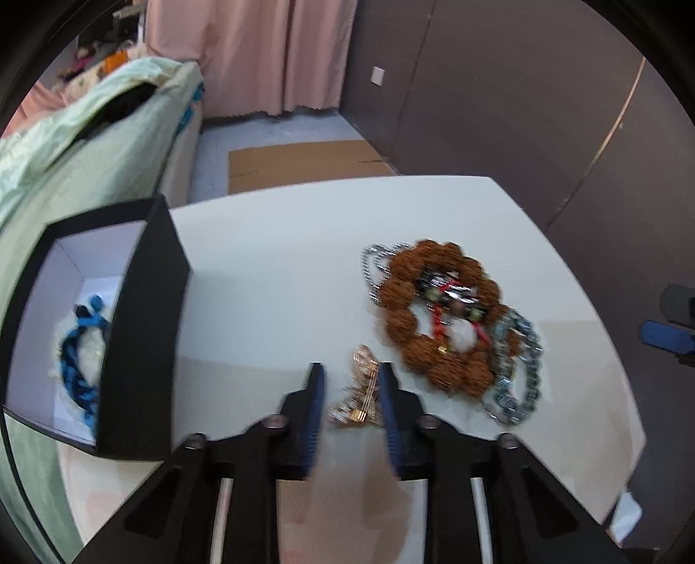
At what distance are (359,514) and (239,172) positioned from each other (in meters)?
1.105

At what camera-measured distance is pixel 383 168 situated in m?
1.037

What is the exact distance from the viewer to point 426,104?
2.365ft

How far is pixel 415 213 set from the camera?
20.3cm

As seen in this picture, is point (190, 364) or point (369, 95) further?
point (369, 95)

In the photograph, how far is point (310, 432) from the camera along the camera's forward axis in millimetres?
77

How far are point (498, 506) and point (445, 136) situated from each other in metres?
0.928

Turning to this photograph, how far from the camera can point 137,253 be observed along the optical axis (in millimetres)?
80

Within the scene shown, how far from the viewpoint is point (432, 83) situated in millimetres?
649

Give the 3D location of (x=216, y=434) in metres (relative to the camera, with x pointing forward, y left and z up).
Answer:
(0.101, 0.062, -0.061)

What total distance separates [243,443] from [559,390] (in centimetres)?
19.3

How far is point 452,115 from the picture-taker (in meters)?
0.642

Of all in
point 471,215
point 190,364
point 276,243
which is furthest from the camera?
point 471,215

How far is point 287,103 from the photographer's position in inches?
45.10

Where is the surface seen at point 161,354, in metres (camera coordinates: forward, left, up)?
(0.099, 0.087, -0.024)

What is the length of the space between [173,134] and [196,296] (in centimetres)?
65.3

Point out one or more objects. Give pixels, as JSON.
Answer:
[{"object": "bracelets", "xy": [452, 321]}]

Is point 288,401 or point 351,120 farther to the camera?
point 351,120
